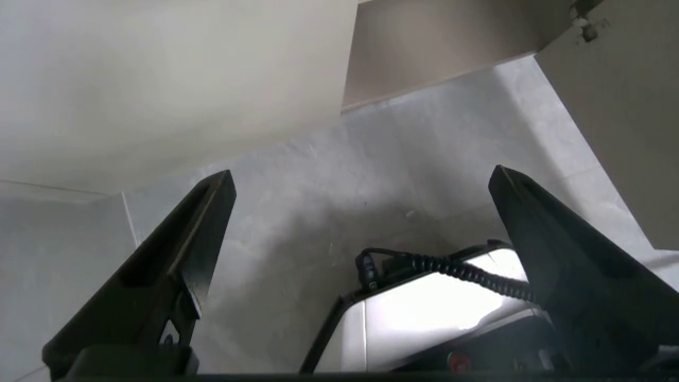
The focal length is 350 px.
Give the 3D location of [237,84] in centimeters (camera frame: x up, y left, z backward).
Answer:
(10.7, 9.8, -33.0)

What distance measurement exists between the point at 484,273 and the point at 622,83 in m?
0.347

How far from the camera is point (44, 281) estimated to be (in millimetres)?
429

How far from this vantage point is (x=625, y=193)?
1.810 ft

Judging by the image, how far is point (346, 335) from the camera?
436 mm

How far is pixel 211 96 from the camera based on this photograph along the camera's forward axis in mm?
335

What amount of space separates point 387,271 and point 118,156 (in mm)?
368

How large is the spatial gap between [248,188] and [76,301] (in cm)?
31.1

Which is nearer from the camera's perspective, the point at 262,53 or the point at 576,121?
the point at 262,53

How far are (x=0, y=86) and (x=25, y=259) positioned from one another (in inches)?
11.30

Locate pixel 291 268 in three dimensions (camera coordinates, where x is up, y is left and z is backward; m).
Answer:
(-0.140, 0.092, -0.665)

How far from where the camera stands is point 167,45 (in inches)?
9.40

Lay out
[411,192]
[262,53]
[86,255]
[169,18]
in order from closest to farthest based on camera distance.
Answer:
1. [169,18]
2. [262,53]
3. [86,255]
4. [411,192]

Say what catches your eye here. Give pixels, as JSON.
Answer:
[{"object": "coiled cable", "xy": [466, 273]}]

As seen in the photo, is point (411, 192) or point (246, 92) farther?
point (411, 192)

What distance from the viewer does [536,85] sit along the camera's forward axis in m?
0.704

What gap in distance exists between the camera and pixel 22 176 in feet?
1.233

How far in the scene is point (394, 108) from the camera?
68.7 cm
